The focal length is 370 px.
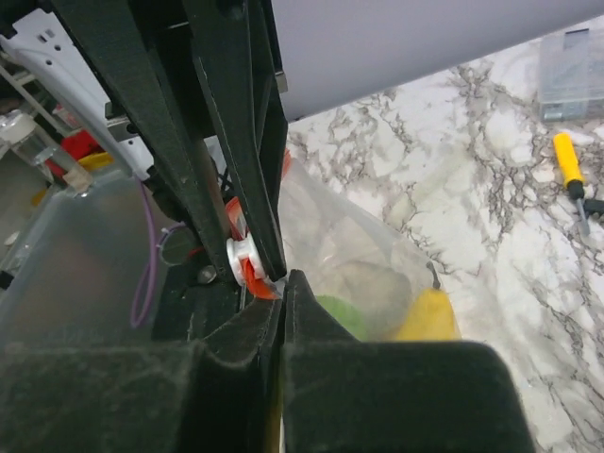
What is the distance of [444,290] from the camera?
0.379 metres

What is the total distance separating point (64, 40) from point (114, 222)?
380 millimetres

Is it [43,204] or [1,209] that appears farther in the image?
[1,209]

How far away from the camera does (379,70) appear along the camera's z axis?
0.682m

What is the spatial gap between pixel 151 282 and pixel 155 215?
170 millimetres

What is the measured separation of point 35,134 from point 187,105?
80.5cm

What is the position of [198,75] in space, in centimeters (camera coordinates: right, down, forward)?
(-3.0, -4.4, 10.6)

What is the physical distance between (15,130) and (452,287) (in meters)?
0.820

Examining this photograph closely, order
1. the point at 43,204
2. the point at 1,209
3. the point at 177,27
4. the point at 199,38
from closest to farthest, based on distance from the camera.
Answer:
the point at 199,38, the point at 177,27, the point at 43,204, the point at 1,209

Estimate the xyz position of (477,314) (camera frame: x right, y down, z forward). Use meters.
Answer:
(0.166, 0.083, 0.354)

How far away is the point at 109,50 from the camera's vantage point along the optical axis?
0.099m

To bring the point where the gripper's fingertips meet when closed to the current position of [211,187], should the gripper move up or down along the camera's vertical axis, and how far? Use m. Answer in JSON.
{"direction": "up", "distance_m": 0.033}

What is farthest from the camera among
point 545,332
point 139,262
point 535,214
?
point 139,262

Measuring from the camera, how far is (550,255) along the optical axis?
36.3 cm

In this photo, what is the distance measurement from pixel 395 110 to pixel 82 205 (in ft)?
2.218

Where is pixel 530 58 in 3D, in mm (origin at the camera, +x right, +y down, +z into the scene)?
(348, -261, 563)

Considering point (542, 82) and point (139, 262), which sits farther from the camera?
point (139, 262)

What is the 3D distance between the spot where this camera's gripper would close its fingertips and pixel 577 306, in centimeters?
30.9

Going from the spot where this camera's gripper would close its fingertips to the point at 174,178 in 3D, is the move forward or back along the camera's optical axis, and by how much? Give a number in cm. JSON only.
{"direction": "back", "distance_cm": 4.0}

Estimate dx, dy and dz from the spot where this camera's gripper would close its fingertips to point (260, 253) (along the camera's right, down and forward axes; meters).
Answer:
(-0.008, -0.012, -0.032)

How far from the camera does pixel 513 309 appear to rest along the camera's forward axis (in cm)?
34.4

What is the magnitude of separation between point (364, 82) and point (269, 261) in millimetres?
659

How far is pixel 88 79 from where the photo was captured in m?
0.401

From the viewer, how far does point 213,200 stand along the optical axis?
11.4 cm

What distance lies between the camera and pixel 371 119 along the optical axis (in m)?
0.616

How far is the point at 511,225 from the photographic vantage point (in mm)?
400

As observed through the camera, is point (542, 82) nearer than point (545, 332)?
No
